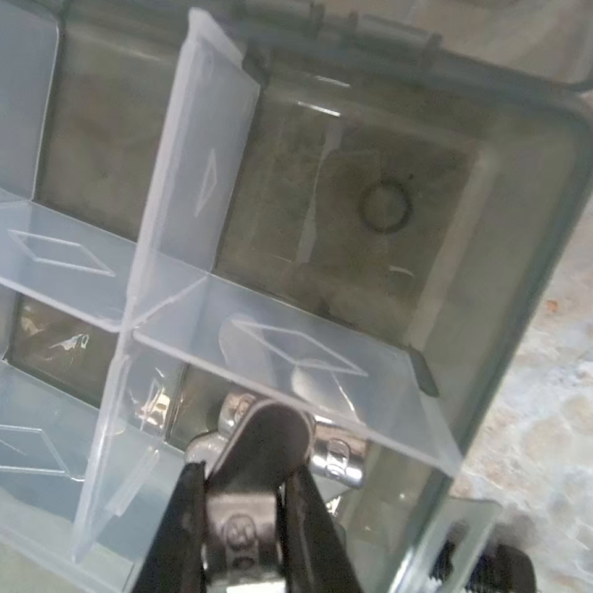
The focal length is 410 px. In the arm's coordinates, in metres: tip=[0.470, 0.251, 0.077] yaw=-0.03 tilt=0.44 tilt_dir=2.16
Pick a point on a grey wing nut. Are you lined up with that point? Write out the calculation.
Grey wing nut: pixel (260, 430)
Going straight down, the gripper lands at: (241, 489)
Error right in the image ~ 0.005 m
Error up in the image ~ 0.015 m
Image right, in the arm's axes = (cos(yaw), sin(yaw)) = (cos(-0.03), sin(-0.03)) = (1.000, -0.030)
Image up, in the arm's axes = (-sin(yaw), cos(yaw)) = (0.030, 1.000)
Move = error right * image right + error up * image up = 0.005 * (1.000, -0.030) + 0.015 * (0.030, 1.000) = (0.005, 0.015) m
Target = tip + move = (0.470, 0.251) + (0.005, 0.015) = (0.475, 0.266) m
Distance to move = sqrt(0.005**2 + 0.015**2) = 0.016 m
Lined up (within 0.02 m)? 0.016 < 0.02, so yes
